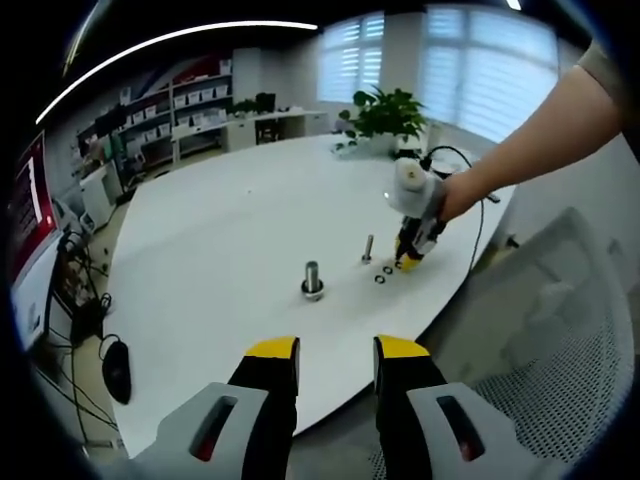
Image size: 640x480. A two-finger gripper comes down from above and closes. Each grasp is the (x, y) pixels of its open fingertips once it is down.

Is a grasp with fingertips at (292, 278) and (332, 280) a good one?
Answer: Yes

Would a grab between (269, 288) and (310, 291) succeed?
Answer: No

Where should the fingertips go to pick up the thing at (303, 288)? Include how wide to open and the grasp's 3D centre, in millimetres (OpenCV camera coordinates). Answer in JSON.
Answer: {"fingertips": [[298, 279], [325, 280]], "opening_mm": 40, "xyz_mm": [-33, 54, 315]}

